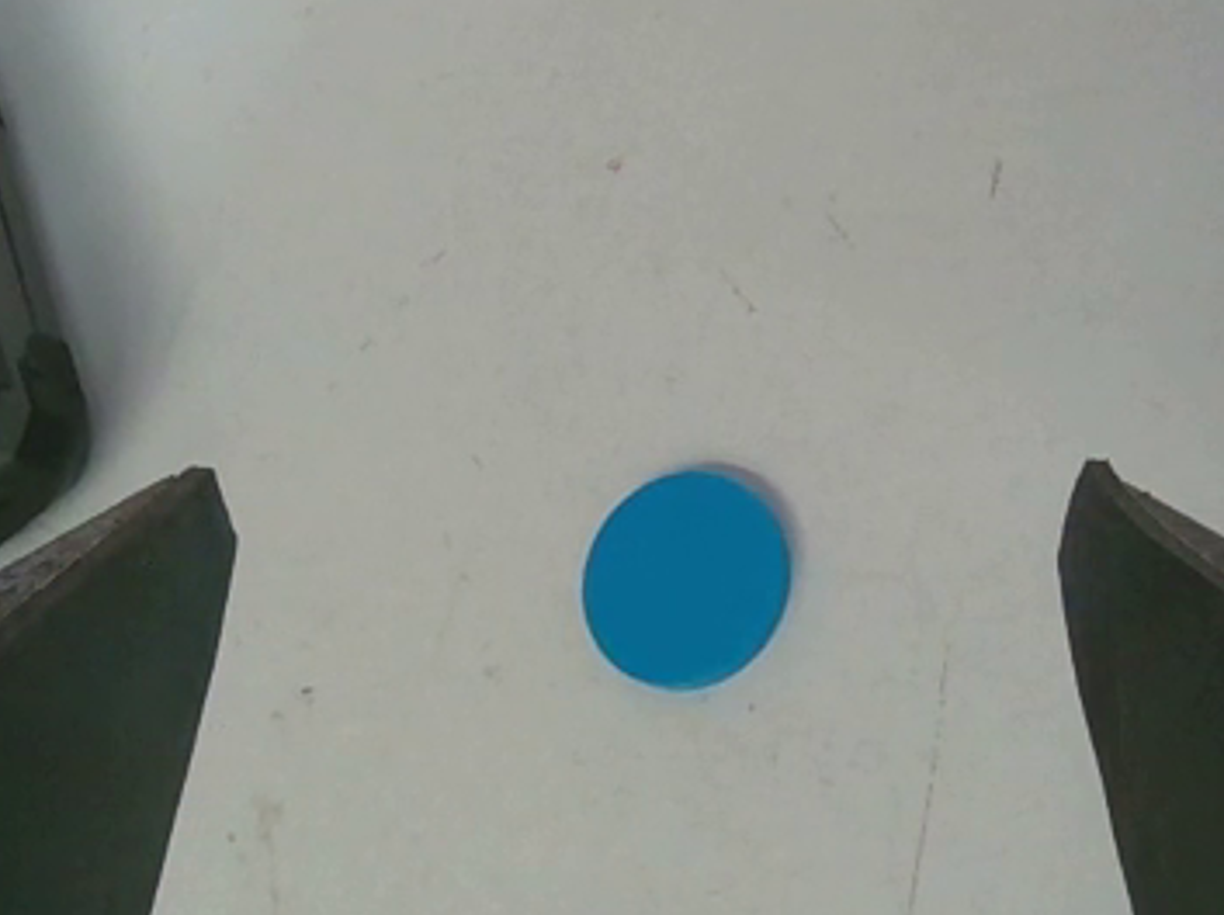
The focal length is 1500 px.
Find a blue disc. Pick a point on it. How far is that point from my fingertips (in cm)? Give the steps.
Where the fingertips would meet: at (637, 510), depth ≈ 14.9 cm
Blue disc: at (688, 573), depth ≈ 34.2 cm
Forward = object depth - fingertip depth = 34.2 - 14.9 = 19.3 cm
Right of the fingertips ≈ 0.9 cm
Down from the fingertips ≈ 3.6 cm
Distance = √(forward² + right² + down²) = √(19.3² + 0.9² + 3.6²) = 19.7 cm
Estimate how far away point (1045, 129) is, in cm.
34.8
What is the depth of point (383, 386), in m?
0.41
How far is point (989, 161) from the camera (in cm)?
35.2
